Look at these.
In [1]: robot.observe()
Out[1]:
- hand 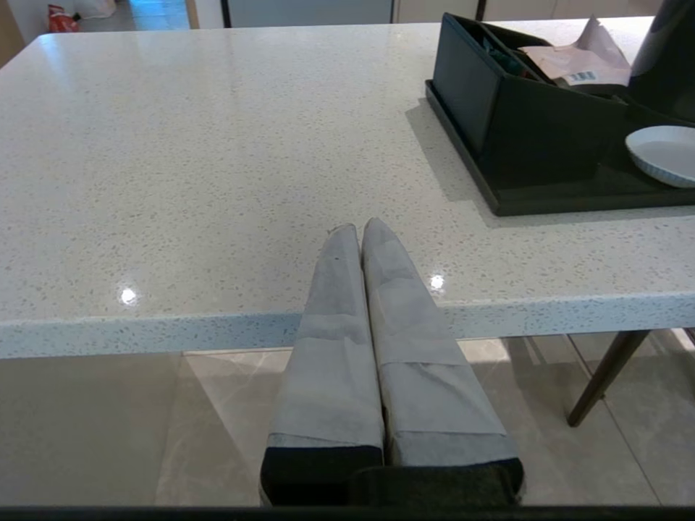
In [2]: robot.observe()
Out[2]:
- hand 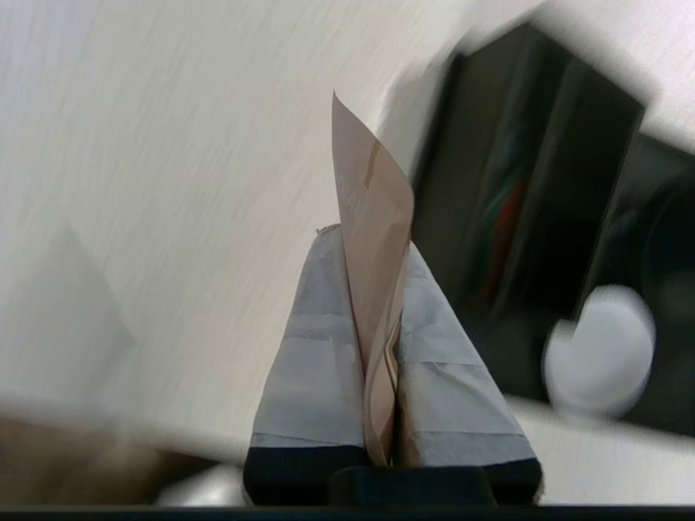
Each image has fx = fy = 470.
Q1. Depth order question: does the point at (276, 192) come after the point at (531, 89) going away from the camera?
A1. Yes.

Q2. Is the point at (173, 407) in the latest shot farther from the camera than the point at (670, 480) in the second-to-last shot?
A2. No.

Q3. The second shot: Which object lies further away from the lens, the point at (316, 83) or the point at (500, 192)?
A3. point at (316, 83)

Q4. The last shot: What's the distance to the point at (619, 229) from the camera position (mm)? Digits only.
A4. 408

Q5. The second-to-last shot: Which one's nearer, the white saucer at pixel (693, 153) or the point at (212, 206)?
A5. point at (212, 206)

